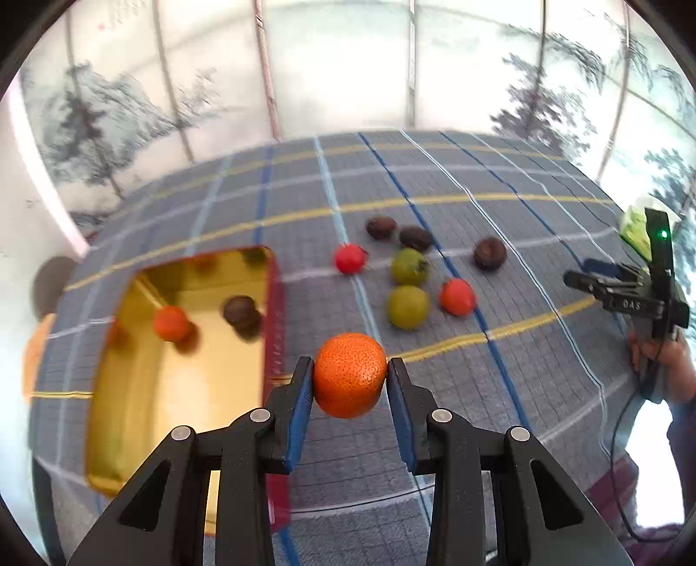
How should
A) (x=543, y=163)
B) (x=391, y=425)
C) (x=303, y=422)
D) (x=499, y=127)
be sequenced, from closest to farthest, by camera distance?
(x=303, y=422) < (x=391, y=425) < (x=543, y=163) < (x=499, y=127)

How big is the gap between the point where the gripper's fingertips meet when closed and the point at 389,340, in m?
0.102

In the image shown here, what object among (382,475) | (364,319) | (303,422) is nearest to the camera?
(303,422)

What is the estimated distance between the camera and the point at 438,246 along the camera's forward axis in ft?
0.969

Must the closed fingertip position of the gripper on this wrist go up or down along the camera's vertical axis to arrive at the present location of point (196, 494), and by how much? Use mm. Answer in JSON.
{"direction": "down", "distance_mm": 18}

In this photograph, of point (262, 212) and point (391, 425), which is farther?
point (262, 212)

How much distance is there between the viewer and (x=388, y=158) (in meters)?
0.450

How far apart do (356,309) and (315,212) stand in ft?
0.551

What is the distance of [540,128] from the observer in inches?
28.11

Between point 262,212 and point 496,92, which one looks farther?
point 496,92

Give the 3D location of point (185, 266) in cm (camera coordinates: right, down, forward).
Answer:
(-17.0, -2.9, 23.8)

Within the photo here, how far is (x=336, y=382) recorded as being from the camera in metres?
0.101

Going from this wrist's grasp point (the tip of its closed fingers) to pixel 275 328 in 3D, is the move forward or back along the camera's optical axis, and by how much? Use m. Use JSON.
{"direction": "forward", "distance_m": 0.076}

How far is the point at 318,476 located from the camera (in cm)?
15.9

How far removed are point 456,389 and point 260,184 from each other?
1.370 ft

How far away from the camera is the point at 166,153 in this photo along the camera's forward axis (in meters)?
0.891

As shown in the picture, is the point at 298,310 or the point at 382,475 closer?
the point at 382,475

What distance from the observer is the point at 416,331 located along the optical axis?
0.230 m

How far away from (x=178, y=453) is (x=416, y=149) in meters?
0.581

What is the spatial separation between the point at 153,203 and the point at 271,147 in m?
0.295

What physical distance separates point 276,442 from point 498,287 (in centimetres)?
26.7

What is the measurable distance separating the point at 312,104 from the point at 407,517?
1034 mm

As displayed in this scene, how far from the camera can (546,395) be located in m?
0.178

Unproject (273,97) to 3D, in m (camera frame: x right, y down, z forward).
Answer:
(-0.256, -0.673, 0.702)

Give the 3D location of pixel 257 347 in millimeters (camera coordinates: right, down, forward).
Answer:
(-82, 47, 228)

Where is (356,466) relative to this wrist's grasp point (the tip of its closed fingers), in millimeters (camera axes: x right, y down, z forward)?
(6, 88, 32)

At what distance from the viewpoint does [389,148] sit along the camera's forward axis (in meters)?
0.483
